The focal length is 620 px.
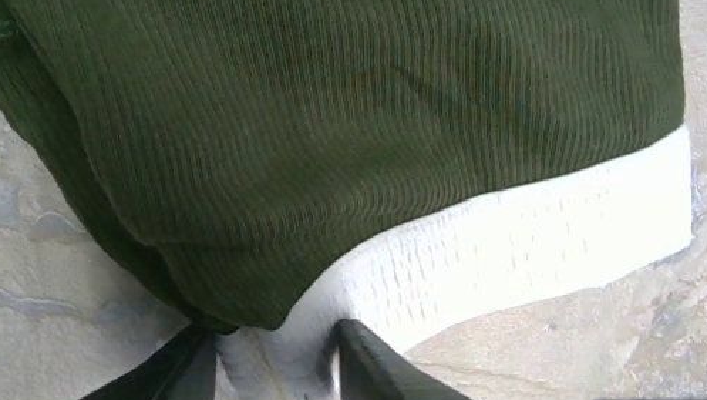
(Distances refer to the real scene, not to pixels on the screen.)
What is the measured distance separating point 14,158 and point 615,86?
5.13 inches

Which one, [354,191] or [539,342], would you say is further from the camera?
[539,342]

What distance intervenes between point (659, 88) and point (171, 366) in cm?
12.5

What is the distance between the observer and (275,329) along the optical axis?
0.443 ft

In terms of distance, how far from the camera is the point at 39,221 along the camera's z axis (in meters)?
0.123

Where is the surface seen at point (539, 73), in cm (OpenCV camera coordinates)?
(3.9, -2.7, 13.4)

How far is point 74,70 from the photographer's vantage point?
0.099 metres

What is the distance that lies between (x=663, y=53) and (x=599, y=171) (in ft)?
0.101

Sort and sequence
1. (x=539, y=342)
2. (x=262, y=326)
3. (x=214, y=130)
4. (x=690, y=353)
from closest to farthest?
(x=214, y=130) → (x=262, y=326) → (x=539, y=342) → (x=690, y=353)

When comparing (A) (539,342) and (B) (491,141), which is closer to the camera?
(B) (491,141)

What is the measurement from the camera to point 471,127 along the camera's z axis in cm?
13.7

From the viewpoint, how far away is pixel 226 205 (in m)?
0.114

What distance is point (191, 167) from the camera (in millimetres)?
110

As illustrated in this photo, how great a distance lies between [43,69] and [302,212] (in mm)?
55

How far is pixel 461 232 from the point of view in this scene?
5.98 inches

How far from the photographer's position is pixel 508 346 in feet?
0.650

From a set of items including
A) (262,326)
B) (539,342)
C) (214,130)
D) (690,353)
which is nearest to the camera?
(214,130)

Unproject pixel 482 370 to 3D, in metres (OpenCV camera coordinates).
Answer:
(0.039, 0.052, 0.198)

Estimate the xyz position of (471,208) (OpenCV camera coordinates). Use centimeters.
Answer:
(2.7, 0.2, 15.0)

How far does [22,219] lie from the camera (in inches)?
4.78

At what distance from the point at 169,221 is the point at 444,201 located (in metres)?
0.063

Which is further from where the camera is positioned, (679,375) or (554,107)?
(679,375)

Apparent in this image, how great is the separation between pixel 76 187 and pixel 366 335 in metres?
0.065
